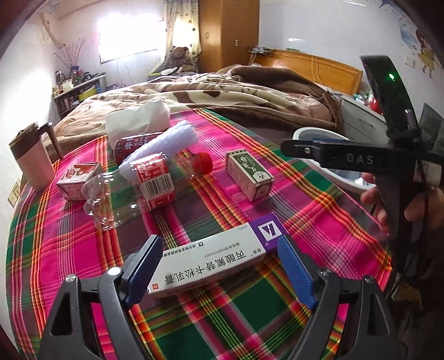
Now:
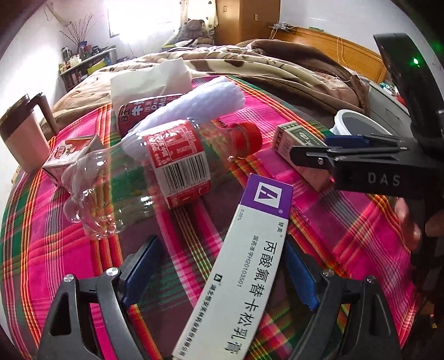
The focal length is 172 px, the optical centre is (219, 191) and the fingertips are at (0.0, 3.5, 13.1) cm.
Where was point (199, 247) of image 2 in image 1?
[171, 238]
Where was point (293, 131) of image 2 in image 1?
[236, 156]
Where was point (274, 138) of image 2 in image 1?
[225, 161]
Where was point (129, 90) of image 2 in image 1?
[121, 127]
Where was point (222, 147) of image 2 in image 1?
[183, 170]
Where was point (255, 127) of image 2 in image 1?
[208, 156]
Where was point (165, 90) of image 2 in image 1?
[149, 127]
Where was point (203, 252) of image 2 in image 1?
[173, 240]
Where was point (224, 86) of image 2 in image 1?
[184, 129]
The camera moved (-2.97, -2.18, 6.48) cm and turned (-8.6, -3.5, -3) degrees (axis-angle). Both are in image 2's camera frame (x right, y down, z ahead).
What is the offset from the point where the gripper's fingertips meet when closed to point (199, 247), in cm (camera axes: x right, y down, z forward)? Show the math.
In image 1: (171, 238)
Lens distortion: small
Corrected for the turn = (171, 238) rotated by (8.6, 3.5, 3) degrees = (182, 208)
Disparity in y = 208 - 247 = -39 px
Pixels from centre = 208 - 191 = 17 px
Depth = (focal length * move down - pixels from centre * move ahead) / disparity = (172 * (-2.18) - 17 * 6.48) / (-39) = (-374.96 - 110.16) / (-39) = -485.12 / (-39) = 12.4 cm
Right of the camera: about -1.5 cm
Down from the camera: about 4.3 cm
From the fingertips = (right, down, depth) - fingertips = (-1.5, 4.3, 12.4) - (0.0, 3.5, 13.1) = (-1.5, 0.8, -0.7) cm
Between the fingers? yes
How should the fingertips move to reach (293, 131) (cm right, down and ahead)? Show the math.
In image 1: (236, 156)
Lens distortion: too large to triangulate
Depth: about 14.4 cm
Right of the camera: about 7.0 cm
Down from the camera: about -5.6 cm
From the fingertips = (right, down, depth) - fingertips = (7.0, -5.6, 14.4) - (0.0, 3.5, 13.1) = (7.0, -9.1, 1.3) cm
Between the fingers? no
